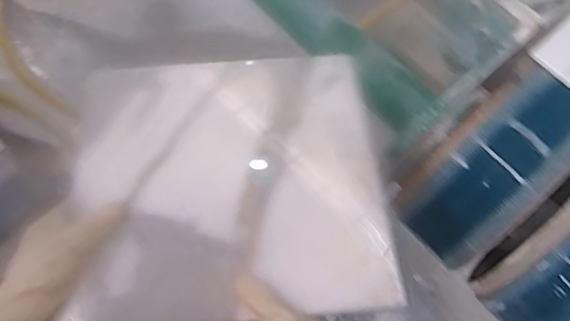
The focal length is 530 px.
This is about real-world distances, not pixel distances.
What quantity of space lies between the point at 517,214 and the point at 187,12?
1296 mm

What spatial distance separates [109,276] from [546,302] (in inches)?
20.63

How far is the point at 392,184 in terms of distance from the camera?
742 millimetres

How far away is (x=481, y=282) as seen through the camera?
0.72 m

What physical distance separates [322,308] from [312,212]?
95mm

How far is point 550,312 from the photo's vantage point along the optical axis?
0.66 meters

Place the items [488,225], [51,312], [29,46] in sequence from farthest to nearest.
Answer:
[29,46] → [488,225] → [51,312]

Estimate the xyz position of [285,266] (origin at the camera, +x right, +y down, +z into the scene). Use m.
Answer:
(0.001, 0.096, 0.481)

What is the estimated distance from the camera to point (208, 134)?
558 mm

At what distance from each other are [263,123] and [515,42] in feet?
1.41

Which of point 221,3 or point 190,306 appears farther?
point 221,3

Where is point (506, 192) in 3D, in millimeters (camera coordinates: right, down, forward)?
(282, 41, 668)

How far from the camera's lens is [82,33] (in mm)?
1624

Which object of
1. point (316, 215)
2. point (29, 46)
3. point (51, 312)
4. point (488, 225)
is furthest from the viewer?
point (29, 46)

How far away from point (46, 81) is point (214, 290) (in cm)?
135.7

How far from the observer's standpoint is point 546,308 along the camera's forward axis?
0.66 metres

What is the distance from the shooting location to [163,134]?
1.852 ft

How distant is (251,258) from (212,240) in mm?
41

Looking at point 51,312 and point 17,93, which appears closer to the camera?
point 51,312

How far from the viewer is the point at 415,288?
1.31m

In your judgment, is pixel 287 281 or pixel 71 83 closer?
pixel 287 281

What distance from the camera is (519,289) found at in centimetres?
68.0

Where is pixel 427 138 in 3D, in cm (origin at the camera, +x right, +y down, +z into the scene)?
(19.7, -3.0, 72.3)
